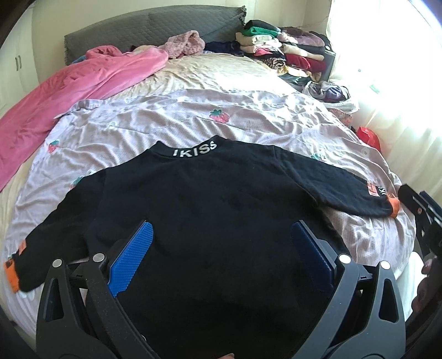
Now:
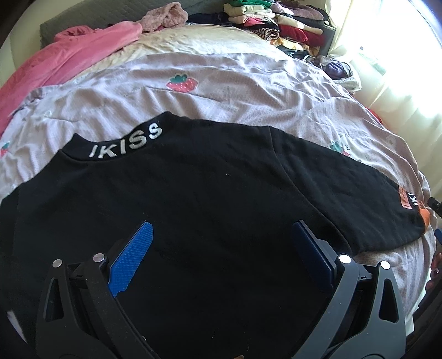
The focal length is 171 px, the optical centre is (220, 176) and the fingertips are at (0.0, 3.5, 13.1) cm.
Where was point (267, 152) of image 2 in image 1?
[272, 158]
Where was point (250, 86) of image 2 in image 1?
[262, 120]
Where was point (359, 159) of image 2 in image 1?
[332, 164]
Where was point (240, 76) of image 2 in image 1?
[256, 113]
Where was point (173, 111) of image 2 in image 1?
[219, 134]
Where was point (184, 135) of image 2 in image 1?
[229, 148]
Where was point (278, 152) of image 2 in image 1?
[278, 158]
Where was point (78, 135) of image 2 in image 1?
[161, 142]
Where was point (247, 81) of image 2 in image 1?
[260, 116]
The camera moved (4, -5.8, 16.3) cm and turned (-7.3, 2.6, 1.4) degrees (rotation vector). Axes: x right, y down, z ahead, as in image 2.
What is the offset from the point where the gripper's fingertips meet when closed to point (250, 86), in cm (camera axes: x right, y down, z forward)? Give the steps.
Same point in image 1: (262, 120)
Lens distortion: too large to triangulate
Depth by eye ≈ 25.7 cm
Right of the camera ≈ 5.0 cm
Down from the camera ≈ -15.1 cm
Offset = (right, down, depth) − fingertips = (5.0, -15.1, 25.7) − (0.0, 3.5, 13.1) = (5.0, -18.6, 12.6) cm
If I closed now, would that point be between the fingertips? no
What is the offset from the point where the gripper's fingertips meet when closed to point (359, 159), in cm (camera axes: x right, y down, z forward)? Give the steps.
Same point in image 1: (332, 164)
Lens distortion: too large to triangulate
Depth by eye ≈ 20.9 cm
Right of the camera ≈ 22.6 cm
Down from the camera ≈ -2.7 cm
Offset = (right, down, depth) − fingertips = (22.6, -2.7, 20.9) − (0.0, 3.5, 13.1) = (22.6, -6.2, 7.8) cm
If I closed now, would that point be between the fingertips? no
